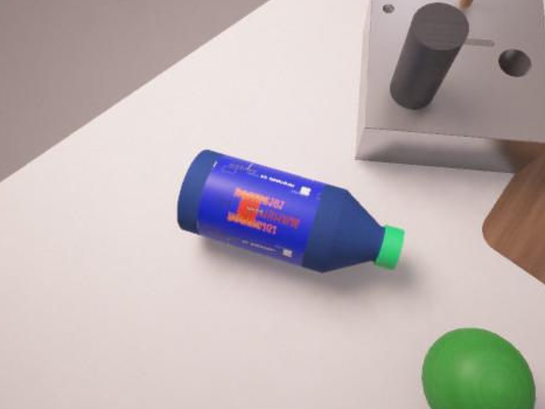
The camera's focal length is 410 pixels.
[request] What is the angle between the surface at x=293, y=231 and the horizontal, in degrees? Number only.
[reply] 29
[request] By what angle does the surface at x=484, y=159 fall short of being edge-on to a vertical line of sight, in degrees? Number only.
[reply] 0
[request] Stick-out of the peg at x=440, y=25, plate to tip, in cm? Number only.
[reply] 7
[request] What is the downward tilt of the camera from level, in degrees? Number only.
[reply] 73
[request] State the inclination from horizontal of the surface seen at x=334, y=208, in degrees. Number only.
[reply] 14
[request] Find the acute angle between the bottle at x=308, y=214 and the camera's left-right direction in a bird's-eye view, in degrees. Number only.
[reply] 18
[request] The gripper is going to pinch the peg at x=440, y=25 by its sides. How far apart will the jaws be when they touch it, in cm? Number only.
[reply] 3
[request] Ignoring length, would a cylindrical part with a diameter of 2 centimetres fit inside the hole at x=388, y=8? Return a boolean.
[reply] false
